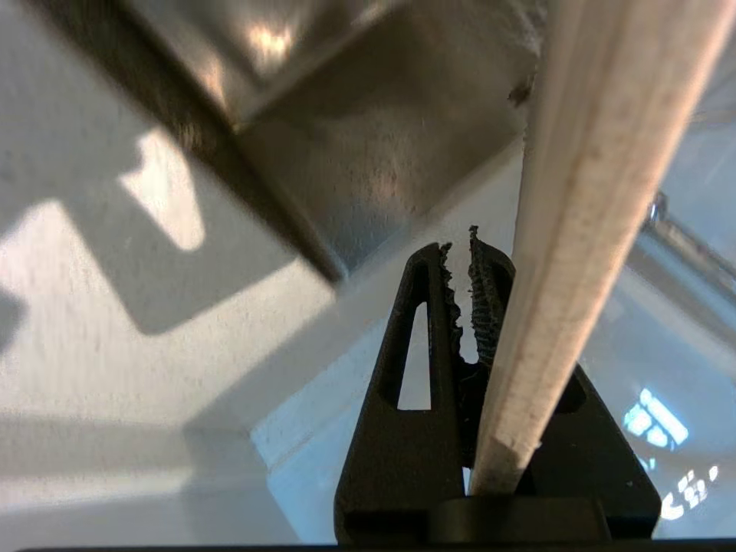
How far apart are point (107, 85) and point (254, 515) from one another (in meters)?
0.352

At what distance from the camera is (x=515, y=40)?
1.481 feet

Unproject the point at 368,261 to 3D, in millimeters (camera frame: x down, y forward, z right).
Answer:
(-13, 428, 1)

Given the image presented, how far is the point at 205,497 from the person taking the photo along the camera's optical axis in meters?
0.376

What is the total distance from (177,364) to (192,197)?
0.138 meters

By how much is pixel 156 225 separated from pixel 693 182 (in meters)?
0.468

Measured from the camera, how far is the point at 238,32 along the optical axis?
39.6 cm

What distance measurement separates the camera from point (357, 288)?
42.9 cm

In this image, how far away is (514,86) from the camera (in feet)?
1.454

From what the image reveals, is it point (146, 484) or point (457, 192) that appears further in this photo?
point (457, 192)

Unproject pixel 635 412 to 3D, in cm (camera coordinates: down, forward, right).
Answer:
(11.5, 39.5, 22.5)

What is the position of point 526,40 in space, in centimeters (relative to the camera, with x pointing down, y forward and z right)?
(-22.2, 45.3, 14.9)

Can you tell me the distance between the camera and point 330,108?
1.472 ft

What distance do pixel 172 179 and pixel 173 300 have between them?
0.083 m

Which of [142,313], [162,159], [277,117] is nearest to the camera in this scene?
[162,159]

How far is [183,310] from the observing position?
292 millimetres

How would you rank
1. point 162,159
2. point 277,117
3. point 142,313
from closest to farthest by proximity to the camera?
1. point 162,159
2. point 142,313
3. point 277,117

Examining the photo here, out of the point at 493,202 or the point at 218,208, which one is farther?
the point at 493,202

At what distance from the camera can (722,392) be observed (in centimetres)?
38.4

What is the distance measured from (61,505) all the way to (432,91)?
39.4 cm

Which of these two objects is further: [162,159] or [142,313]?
[142,313]

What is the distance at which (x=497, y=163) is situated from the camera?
0.435 metres

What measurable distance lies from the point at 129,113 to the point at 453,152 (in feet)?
0.952
